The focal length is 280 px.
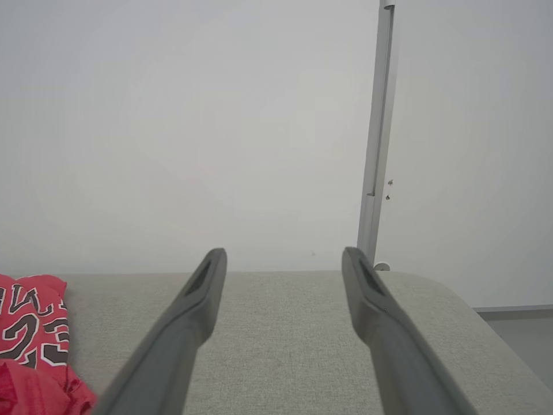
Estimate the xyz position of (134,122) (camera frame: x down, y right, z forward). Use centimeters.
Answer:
(-16.8, -28.1, 56.7)

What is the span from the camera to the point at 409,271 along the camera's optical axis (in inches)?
30.31

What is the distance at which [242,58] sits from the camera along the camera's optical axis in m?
0.542

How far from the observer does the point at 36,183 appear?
59.3 centimetres

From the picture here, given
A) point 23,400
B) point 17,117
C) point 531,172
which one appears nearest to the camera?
point 23,400

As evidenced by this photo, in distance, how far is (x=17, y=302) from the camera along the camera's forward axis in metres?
0.335

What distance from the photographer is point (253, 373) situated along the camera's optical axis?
30.2 centimetres

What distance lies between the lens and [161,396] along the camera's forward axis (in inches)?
2.50

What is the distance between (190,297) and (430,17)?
730 mm

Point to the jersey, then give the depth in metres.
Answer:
(8, 323), 0.312 metres

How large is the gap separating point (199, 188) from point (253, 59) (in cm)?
27.7

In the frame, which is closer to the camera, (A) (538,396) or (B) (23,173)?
(A) (538,396)

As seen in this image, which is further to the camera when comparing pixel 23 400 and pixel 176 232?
pixel 176 232

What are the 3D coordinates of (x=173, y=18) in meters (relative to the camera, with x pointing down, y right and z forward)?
(-0.345, -0.189, 0.518)

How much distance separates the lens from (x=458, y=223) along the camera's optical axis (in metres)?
0.731

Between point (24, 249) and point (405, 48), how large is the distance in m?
0.945

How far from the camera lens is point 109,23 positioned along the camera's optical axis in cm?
51.5

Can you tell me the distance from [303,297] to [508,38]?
2.283ft
